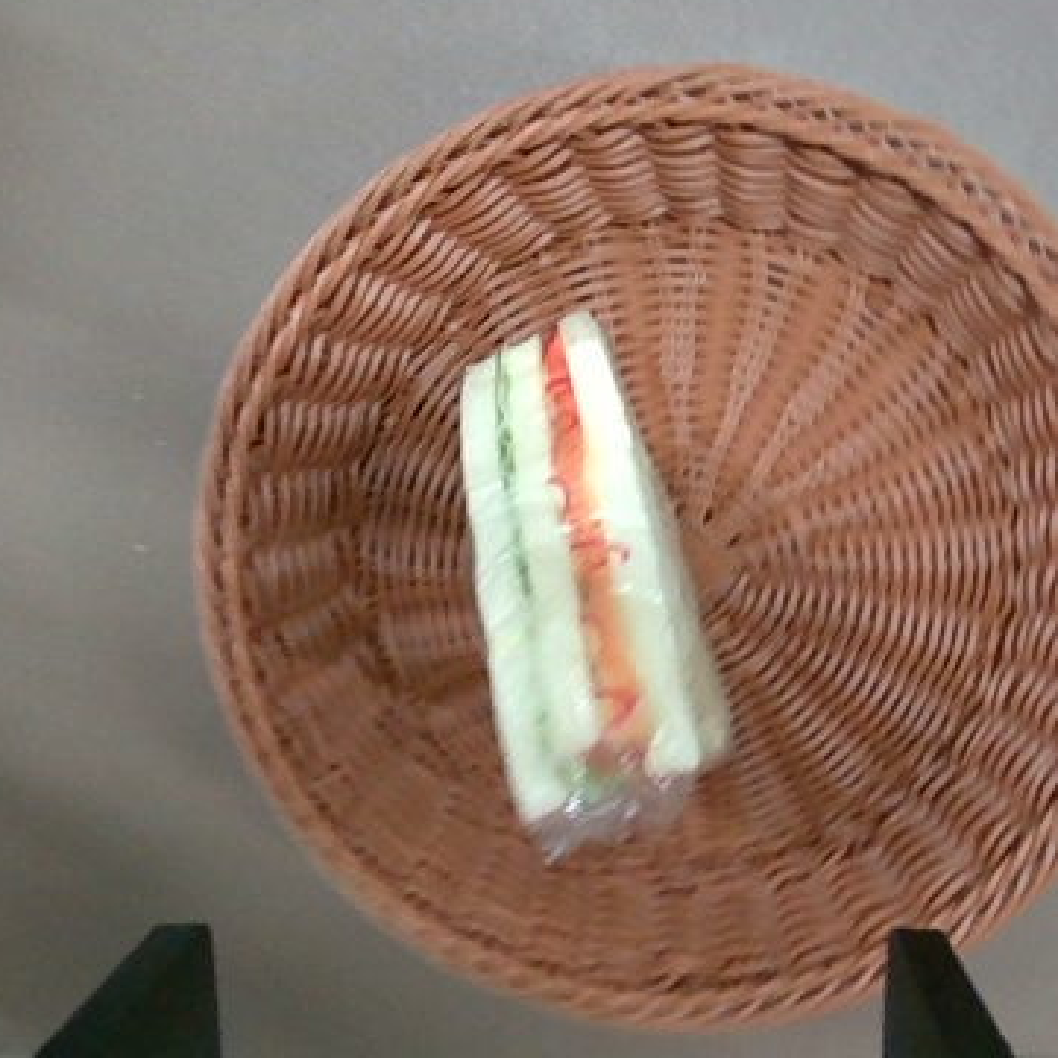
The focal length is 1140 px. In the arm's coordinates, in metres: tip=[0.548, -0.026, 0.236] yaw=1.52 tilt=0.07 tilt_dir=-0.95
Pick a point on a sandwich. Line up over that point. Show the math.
Sandwich: at (581, 584)
Going straight down, the gripper lands at: (616, 694)
Error right in the image ≈ -0.010 m
Error up in the image ≈ 0.024 m
Image right, in the arm's axes = (cos(yaw), sin(yaw)) = (cos(1.52), sin(1.52)) = (0.051, 0.999)
Image up, in the arm's axes = (-sin(yaw), cos(yaw)) = (-0.999, 0.051)
Move = error right × image right + error up × image up = -0.010 × (0.051, 0.999) + 0.024 × (-0.999, 0.051) = (-0.024, -0.009) m
Goal = tip + move = (0.548, -0.026) + (-0.024, -0.009) = (0.524, -0.035) m
Length of the move = √((-0.024)² + (-0.009)²) = 0.026 m
Lined up before moving (within 0.02 m)? 0.026 ≥ 0.02, so no
